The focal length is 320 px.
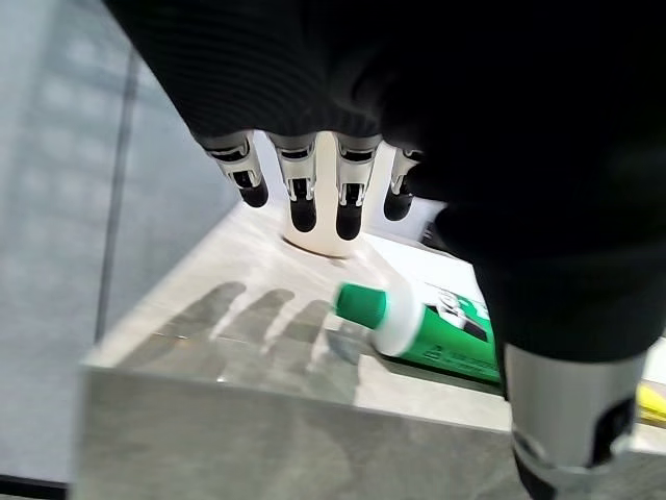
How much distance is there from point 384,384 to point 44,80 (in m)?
0.644

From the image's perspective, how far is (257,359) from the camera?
0.155 m

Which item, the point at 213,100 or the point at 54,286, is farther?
the point at 54,286

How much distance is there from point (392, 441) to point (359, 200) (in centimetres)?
12.2

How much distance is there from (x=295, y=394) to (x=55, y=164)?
1.962 ft

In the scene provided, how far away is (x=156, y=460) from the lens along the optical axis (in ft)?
0.468

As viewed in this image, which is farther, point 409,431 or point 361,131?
point 409,431

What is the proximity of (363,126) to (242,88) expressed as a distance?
36mm

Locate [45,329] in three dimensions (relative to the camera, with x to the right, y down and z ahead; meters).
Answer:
(-0.518, 0.108, 0.572)

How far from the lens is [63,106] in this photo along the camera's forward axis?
486 mm

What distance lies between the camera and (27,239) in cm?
52.7

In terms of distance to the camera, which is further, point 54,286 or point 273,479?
point 54,286

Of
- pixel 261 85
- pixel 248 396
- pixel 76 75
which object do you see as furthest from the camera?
pixel 76 75

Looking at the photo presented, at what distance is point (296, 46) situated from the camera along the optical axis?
61mm

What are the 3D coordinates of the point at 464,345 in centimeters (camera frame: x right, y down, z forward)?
(7.1, 4.4, 18.4)

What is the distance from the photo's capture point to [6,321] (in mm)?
555

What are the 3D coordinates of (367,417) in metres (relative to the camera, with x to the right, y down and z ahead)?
(0.013, 0.069, 0.151)

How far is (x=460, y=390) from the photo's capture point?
0.187 m

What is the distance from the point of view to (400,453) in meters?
0.164

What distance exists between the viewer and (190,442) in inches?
5.59

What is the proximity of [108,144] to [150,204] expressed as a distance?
0.344 feet

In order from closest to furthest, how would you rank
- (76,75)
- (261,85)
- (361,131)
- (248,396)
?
1. (261,85)
2. (361,131)
3. (248,396)
4. (76,75)

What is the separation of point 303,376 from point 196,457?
2.27 inches
